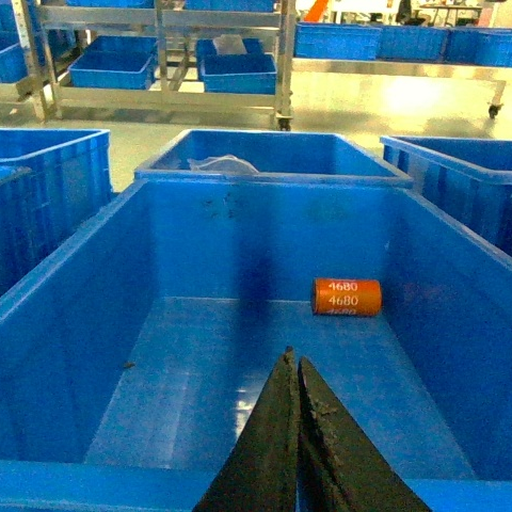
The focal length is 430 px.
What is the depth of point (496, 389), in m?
0.305
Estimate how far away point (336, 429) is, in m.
0.073
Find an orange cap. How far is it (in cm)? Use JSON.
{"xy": [347, 297], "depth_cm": 51.9}
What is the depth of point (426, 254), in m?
0.432
